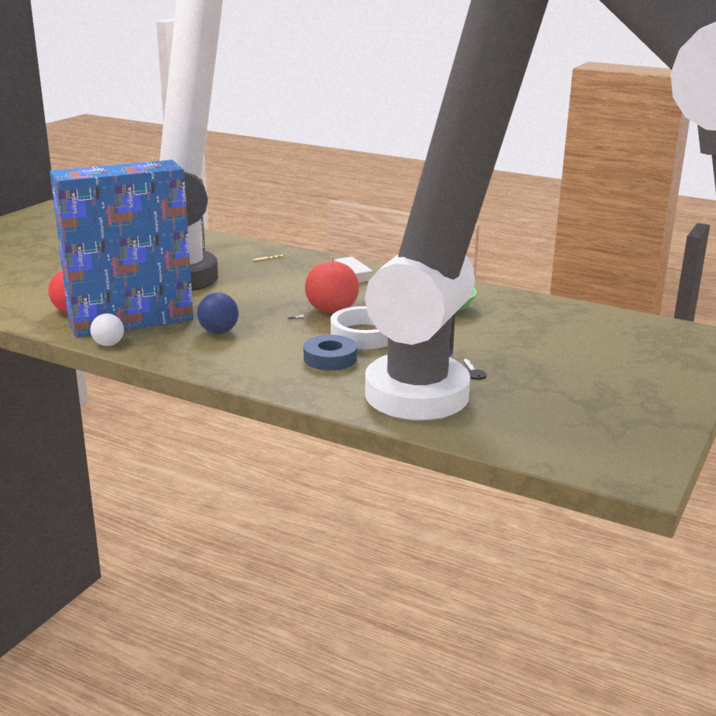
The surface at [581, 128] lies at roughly 351 centimetres from the camera.
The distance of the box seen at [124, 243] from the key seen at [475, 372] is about 49 centimetres.
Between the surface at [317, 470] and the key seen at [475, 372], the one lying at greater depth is the surface at [317, 470].
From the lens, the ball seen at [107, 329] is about 128 centimetres away.
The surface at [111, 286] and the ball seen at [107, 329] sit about 7 centimetres from each other.
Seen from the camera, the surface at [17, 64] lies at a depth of 179 centimetres.
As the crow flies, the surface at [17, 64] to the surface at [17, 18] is 8 centimetres.
